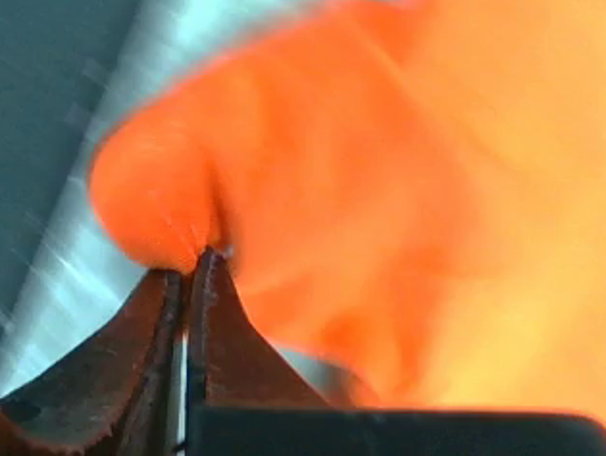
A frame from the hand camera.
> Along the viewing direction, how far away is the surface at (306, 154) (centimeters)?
15.6 cm
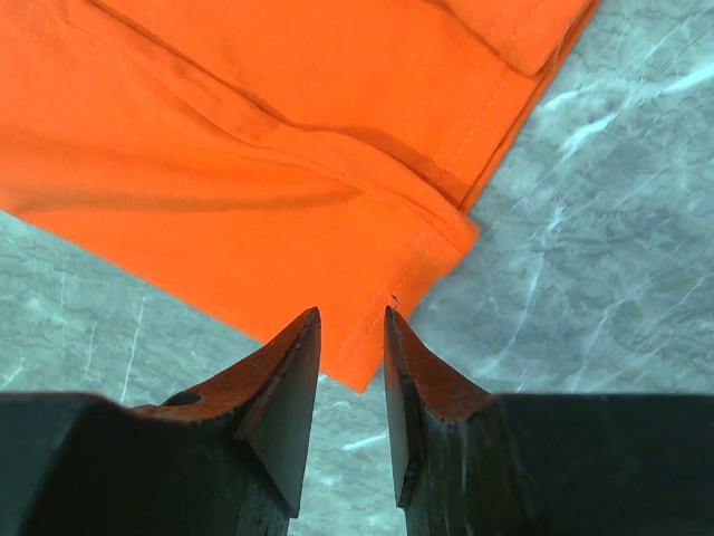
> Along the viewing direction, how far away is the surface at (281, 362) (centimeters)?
9.7 cm
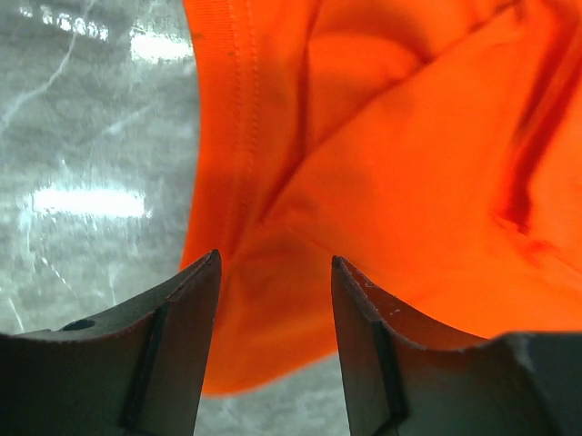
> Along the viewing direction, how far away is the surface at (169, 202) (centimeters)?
18.0 cm
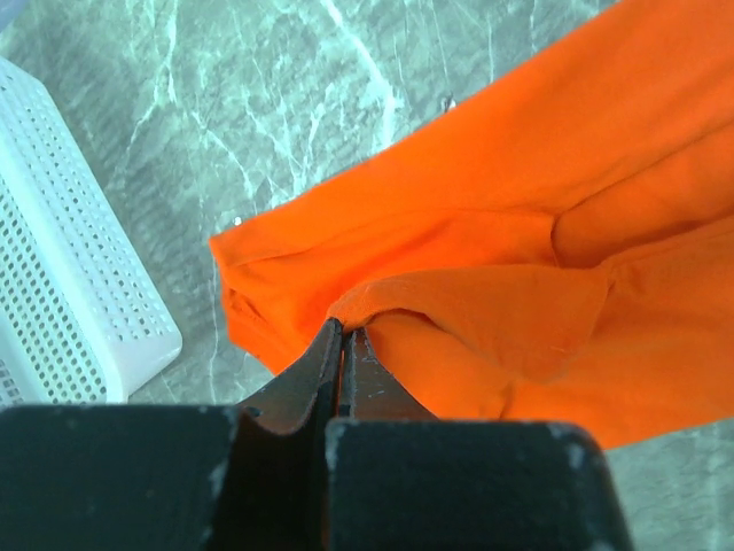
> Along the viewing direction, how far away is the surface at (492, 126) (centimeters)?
26.8 cm
